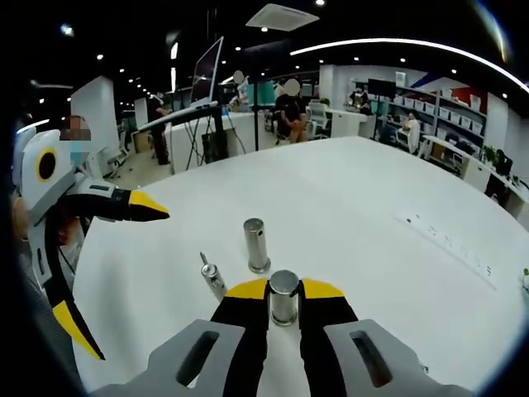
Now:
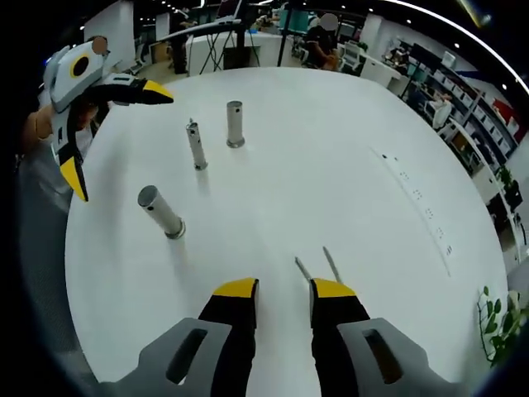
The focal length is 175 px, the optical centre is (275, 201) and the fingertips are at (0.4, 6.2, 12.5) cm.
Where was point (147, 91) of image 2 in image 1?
[134, 205]
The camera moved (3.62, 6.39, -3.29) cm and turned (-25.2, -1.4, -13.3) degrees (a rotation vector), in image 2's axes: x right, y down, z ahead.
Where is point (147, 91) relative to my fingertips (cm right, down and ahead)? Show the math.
Same point in image 1: (134, 205)
Lens distortion: too large to triangulate
Depth by eye ≈ 13.7 cm
Right of the camera ≈ -15.6 cm
Down from the camera ≈ -13.4 cm
From the fingertips = (right, down, depth) − fingertips = (-15.6, -13.4, 13.7) − (0.4, 6.2, 12.5) = (-16.0, -19.6, 1.2) cm
Between the fingers? no
